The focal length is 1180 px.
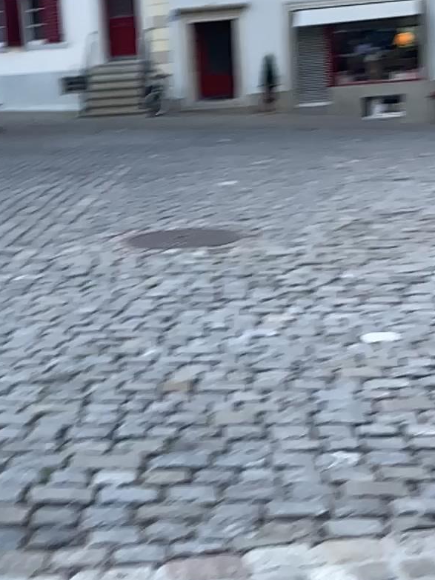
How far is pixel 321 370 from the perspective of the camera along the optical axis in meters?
4.66

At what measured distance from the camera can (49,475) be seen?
144 inches

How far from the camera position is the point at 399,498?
134 inches

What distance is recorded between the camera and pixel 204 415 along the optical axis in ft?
13.7

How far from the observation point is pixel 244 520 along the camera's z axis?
10.8 ft
